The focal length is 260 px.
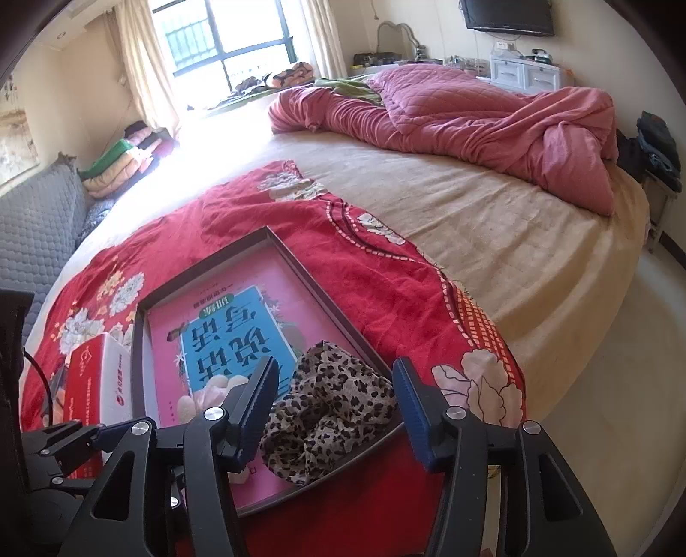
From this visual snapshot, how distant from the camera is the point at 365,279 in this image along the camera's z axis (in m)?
0.280

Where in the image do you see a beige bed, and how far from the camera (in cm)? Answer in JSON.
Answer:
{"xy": [492, 239], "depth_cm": 29.0}

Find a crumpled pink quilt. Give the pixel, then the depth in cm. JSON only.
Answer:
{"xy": [471, 115], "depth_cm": 45.9}

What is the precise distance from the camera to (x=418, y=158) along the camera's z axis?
19.86 inches

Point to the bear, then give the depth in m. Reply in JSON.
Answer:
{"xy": [214, 392], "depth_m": 0.189}

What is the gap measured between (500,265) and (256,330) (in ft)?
0.916

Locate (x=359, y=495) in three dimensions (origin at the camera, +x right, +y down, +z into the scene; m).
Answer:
(0.015, 0.140, 0.144)

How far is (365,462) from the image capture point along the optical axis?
15.8 cm

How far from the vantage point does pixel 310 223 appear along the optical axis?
0.370m

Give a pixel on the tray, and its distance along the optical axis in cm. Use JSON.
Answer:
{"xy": [322, 297], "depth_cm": 25.2}

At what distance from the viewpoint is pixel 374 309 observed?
25.4cm

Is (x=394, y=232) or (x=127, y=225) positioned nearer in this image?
(x=394, y=232)

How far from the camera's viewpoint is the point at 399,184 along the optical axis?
1.393 feet

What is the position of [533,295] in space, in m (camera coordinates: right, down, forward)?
(0.199, 0.002, 0.217)

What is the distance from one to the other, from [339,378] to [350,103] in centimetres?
84.4

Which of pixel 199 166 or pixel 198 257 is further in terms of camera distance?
pixel 199 166

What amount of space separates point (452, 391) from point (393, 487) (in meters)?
0.084

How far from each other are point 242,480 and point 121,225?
1.021m

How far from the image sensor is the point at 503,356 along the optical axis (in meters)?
0.188

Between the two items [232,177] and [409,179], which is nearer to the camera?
[409,179]

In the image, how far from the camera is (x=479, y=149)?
409 mm
